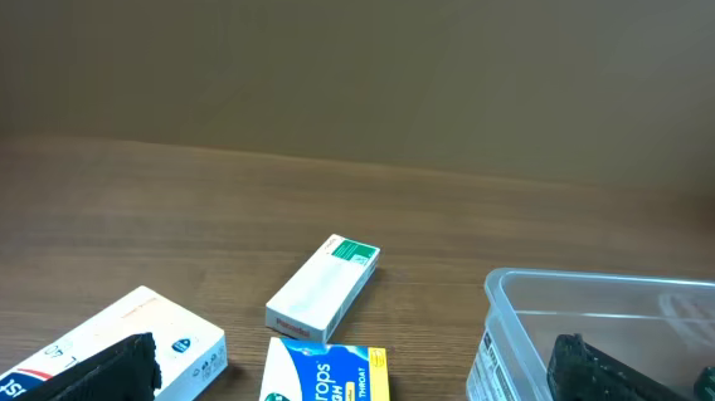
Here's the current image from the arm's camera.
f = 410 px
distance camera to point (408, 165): 632 mm
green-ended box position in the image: (324, 287)
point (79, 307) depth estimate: 308 mm
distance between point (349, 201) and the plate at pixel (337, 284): not in frame
